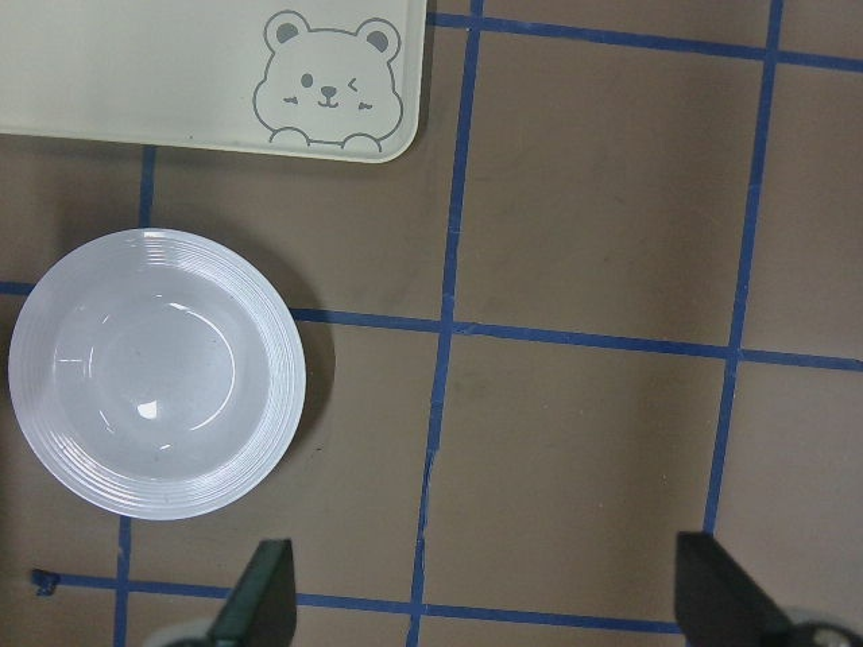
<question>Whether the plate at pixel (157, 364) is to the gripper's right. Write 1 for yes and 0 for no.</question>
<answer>0</answer>
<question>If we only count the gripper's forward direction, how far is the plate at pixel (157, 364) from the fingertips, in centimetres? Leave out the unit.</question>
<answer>34.1</answer>
